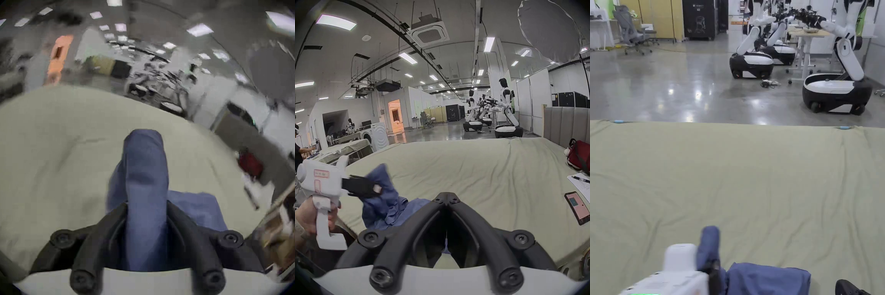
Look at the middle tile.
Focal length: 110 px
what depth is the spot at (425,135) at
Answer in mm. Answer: 4481
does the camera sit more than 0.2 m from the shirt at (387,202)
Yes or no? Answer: yes
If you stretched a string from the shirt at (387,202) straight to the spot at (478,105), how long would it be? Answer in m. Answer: 3.966
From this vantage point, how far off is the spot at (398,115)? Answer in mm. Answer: 7494
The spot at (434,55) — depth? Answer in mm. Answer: 5625
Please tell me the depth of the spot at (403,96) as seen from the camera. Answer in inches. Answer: 264.4
